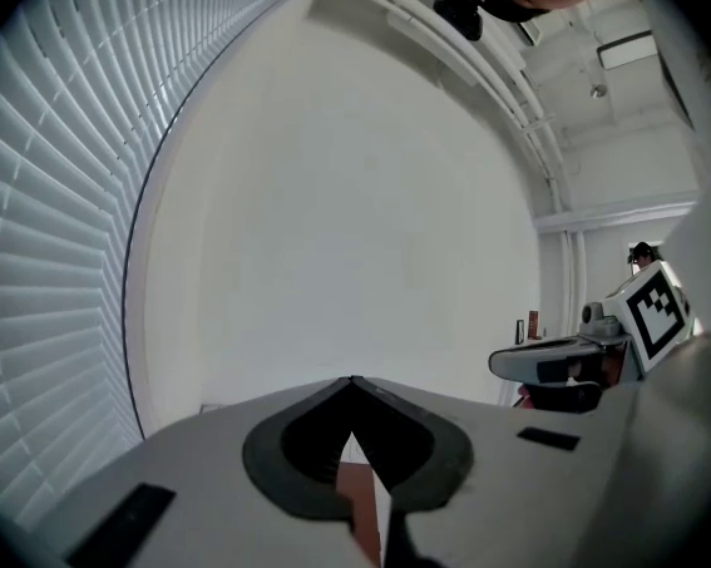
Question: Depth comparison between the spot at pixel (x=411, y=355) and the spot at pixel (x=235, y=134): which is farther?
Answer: The spot at pixel (x=411, y=355)

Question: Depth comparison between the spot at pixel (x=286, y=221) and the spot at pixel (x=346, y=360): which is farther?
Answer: The spot at pixel (x=346, y=360)

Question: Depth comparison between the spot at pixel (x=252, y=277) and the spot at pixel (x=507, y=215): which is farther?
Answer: The spot at pixel (x=507, y=215)

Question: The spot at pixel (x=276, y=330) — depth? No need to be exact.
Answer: About 19 inches

